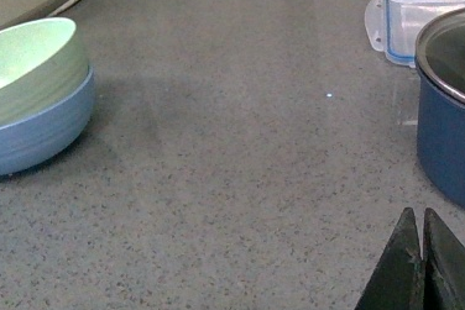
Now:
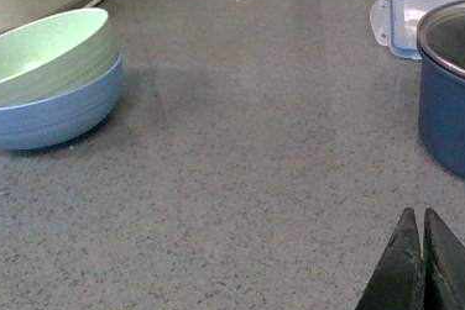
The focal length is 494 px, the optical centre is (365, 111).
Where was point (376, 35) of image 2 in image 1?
[371, 39]
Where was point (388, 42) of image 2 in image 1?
[384, 48]
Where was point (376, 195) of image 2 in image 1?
[371, 230]
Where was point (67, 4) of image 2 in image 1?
[41, 5]
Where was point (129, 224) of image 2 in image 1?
[98, 266]
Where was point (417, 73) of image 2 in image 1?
[415, 83]
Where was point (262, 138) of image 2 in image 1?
[248, 161]
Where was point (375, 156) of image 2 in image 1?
[369, 182]
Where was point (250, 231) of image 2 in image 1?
[232, 275]
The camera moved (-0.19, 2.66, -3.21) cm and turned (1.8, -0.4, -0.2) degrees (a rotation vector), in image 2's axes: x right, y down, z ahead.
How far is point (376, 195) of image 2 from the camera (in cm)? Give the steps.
Match in image 1: (371, 230)
Lens distortion: small
Without the rotation = (371, 230) rotated by (-1.8, 0.4, 0.2) degrees = (374, 247)
Shift in y = 247 - 195 = 52 px
Pixels from centre = 247 - 111 = 136 px
Depth = (focal length * move down - pixels from centre * move ahead) / shift = (494 * 2.66 - 136 * (-3.21)) / 52 = (1314.04 - (-436.56)) / 52 = 1750.6 / 52 = 33.7 cm
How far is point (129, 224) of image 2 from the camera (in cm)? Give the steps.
Match in image 1: (98, 266)
Lens distortion: small
Without the rotation = (98, 266) rotated by (-1.8, 0.4, 0.2) degrees = (99, 282)
Shift in y = 282 - 224 = 58 px
Pixels from centre = 282 - 111 = 171 px
Depth = (focal length * move down - pixels from centre * move ahead) / shift = (494 * 2.66 - 171 * (-3.21)) / 58 = (1314.04 - (-548.91)) / 58 = 1862.95 / 58 = 32.1 cm
